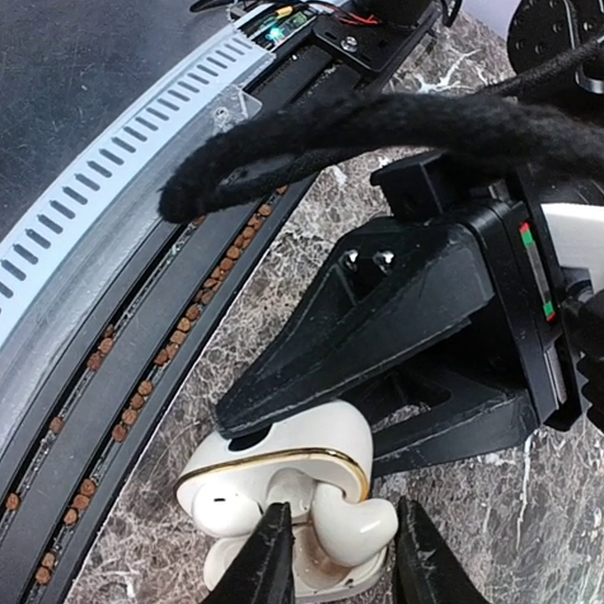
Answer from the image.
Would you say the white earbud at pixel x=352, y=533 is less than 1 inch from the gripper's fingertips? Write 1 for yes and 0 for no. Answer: 1
